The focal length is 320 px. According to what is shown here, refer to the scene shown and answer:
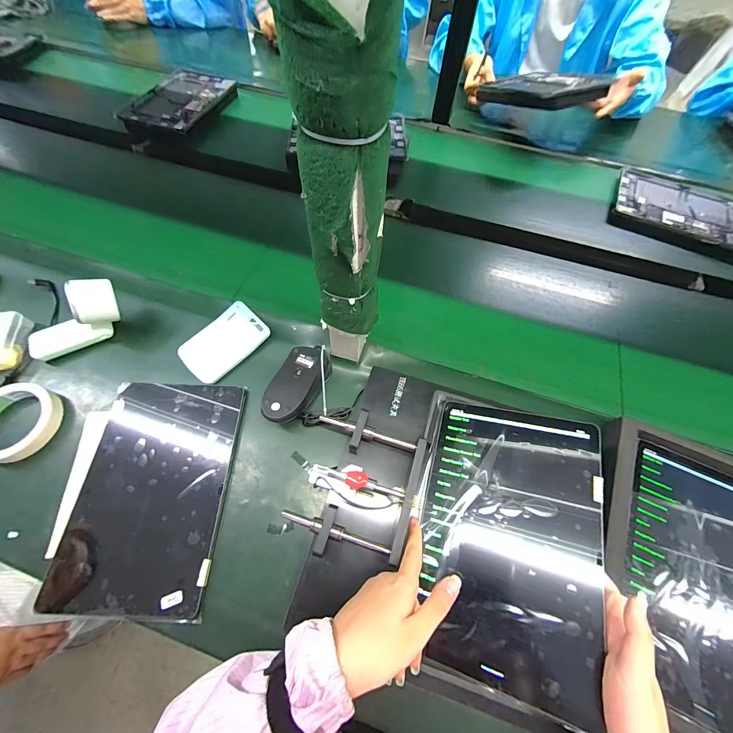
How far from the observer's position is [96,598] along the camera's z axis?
32.7 cm

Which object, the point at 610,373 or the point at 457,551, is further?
the point at 610,373

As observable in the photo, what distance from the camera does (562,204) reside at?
27.02 inches

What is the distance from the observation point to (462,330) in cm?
50.3

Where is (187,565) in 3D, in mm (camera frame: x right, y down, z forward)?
(-194, 216, 342)

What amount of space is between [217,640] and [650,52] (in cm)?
147.4

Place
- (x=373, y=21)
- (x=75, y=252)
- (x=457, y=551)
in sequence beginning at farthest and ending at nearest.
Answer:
(x=75, y=252) → (x=457, y=551) → (x=373, y=21)

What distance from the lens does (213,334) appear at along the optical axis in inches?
18.09

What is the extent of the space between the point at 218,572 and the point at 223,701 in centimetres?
12.3

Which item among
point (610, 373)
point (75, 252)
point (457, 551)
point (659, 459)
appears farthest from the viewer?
point (75, 252)

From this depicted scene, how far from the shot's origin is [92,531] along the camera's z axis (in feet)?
1.151

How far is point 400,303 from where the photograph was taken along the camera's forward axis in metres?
0.508

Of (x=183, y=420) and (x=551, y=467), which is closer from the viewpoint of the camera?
(x=551, y=467)

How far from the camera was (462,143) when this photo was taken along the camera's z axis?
2.554ft

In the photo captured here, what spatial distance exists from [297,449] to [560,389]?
389mm

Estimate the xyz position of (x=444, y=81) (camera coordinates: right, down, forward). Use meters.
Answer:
(0.173, -0.636, 0.703)

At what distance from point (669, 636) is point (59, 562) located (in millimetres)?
639

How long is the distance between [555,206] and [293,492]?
2.523 ft

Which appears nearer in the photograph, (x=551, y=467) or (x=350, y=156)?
(x=350, y=156)

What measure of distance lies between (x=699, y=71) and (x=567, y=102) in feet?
5.488

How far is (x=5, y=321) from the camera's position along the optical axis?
17.39 inches

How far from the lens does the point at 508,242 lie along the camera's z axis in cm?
60.8

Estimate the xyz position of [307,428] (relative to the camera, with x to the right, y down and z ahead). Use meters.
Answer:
(-0.078, 0.082, 0.418)
